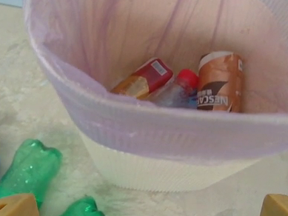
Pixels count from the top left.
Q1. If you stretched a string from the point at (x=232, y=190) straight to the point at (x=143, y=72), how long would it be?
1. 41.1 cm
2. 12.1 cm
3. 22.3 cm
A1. 3

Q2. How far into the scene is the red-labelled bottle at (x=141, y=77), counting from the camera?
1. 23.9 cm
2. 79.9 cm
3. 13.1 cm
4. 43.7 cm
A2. 4

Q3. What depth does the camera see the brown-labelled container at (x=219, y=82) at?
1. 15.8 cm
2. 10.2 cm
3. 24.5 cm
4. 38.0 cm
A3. 4

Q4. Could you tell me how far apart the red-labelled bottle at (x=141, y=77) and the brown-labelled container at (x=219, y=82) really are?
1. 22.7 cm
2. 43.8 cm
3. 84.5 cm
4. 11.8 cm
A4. 4

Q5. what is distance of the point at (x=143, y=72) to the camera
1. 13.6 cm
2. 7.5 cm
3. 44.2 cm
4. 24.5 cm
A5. 3

